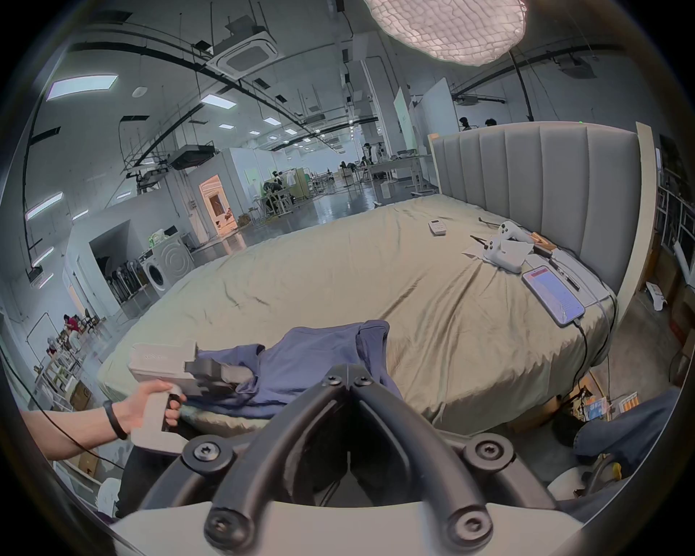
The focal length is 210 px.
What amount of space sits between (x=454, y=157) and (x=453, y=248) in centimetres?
60.9

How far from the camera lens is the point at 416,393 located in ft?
0.798

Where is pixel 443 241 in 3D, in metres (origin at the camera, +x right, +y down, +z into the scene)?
(0.301, -0.116, 0.596)

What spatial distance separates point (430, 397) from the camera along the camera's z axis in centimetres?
23.2

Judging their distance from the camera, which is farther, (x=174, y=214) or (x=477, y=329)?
(x=174, y=214)

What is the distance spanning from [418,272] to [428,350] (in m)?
0.242

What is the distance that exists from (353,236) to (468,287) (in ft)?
1.761

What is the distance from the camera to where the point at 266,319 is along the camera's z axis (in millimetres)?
493

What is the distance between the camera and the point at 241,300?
61.7 cm

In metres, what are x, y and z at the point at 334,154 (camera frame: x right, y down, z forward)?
(-0.506, -4.647, 6.826)

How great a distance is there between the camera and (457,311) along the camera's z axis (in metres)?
0.347

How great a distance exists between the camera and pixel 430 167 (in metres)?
3.569

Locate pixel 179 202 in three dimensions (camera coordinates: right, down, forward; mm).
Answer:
(-6490, -2899, 5823)

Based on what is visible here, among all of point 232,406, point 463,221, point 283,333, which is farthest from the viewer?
point 463,221

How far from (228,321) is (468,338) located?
0.596 meters

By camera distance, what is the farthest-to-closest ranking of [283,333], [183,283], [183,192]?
[183,192] → [183,283] → [283,333]

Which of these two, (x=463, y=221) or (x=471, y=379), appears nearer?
(x=471, y=379)

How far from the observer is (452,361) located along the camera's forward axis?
26.8 cm

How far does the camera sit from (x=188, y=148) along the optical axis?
4.433m

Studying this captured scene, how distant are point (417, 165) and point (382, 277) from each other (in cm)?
371.4

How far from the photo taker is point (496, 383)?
0.211 metres

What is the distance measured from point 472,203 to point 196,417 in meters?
1.204
